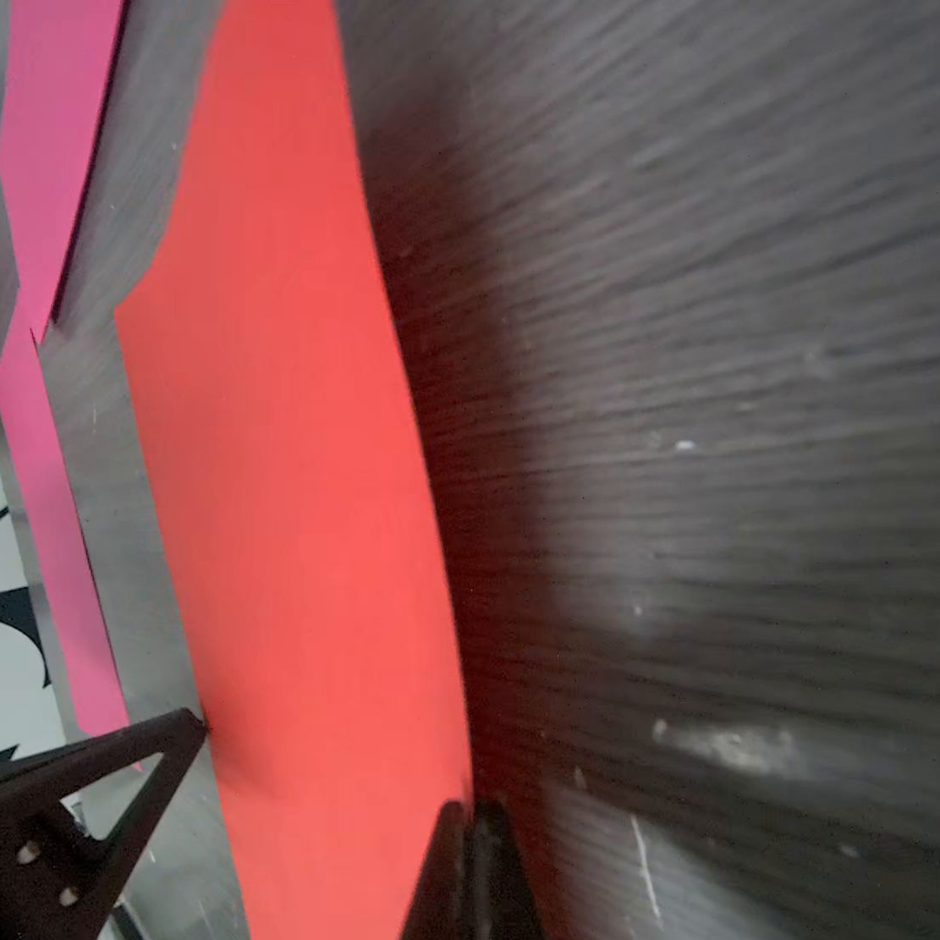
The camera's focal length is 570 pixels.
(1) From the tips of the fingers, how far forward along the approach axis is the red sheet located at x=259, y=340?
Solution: About 72 millimeters.
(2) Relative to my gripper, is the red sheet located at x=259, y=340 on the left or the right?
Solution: That's left.
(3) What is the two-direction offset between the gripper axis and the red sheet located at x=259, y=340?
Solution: The gripper should go 54 millimeters to the left and 61 millimeters up.
